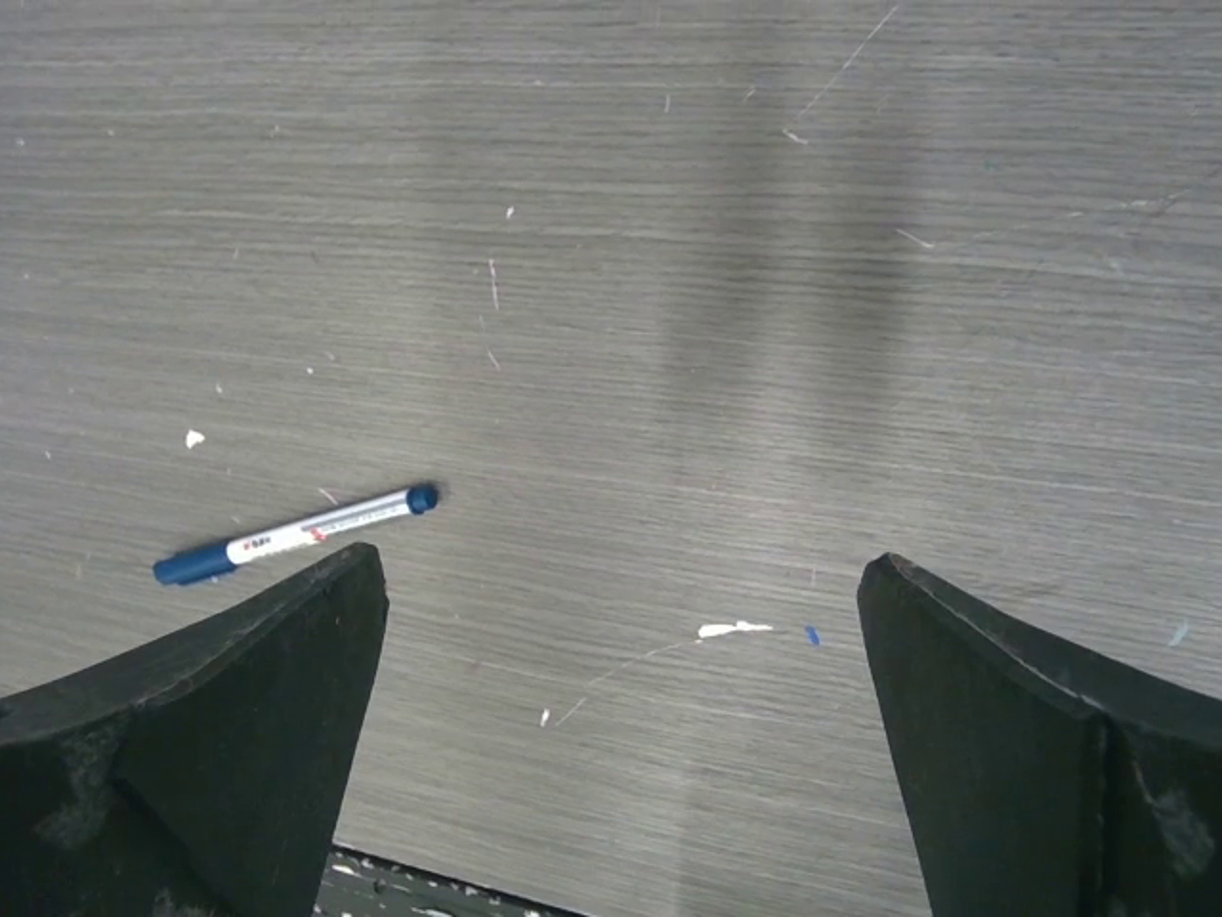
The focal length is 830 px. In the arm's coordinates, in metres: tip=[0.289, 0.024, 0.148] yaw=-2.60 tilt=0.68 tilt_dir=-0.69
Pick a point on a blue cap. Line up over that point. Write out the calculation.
Blue cap: pixel (193, 564)
Going straight down, the gripper lands at: (732, 427)
Gap right in the picture ≈ -0.226 m
Gap up in the picture ≈ -0.068 m
Picture right, in the arm's axes = (cos(yaw), sin(yaw)) = (cos(-2.60), sin(-2.60)) = (-0.857, -0.516)
Picture up, in the arm's axes = (-sin(yaw), cos(yaw)) = (0.516, -0.857)
Move = gap right × picture right + gap up × picture up = -0.226 × (-0.857, -0.516) + (-0.068) × (0.516, -0.857) = (0.159, 0.175) m
New position = tip + move = (0.289, 0.024) + (0.159, 0.175) = (0.448, 0.199) m
Length of the move = √(0.159² + 0.175²) = 0.236 m
Lined up before the move (within 0.02 m)? 0.236 ≥ 0.02, so no
